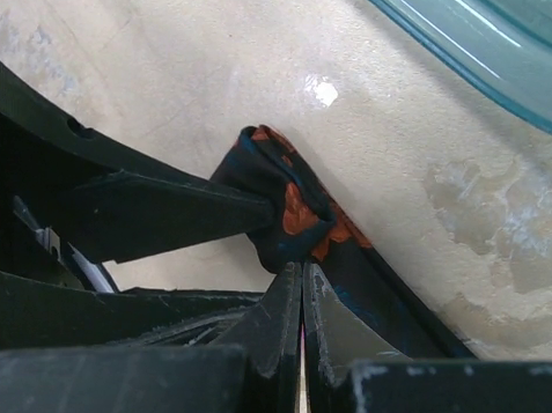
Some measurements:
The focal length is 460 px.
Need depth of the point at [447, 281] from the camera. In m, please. 0.17 m
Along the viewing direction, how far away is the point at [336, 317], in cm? 9 cm
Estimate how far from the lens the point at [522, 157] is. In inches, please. 6 in
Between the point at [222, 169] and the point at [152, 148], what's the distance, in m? 0.07 m
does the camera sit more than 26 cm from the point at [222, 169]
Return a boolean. false
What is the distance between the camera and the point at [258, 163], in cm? 19 cm
